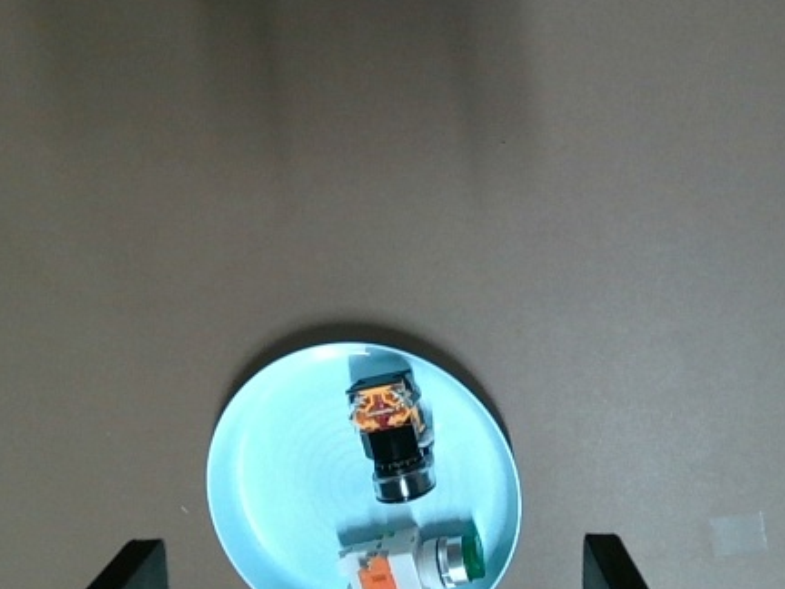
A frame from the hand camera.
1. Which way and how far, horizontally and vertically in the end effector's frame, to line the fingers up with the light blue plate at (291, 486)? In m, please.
0.070 meters to the left, 0.080 meters down
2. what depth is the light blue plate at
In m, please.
about 0.421 meters
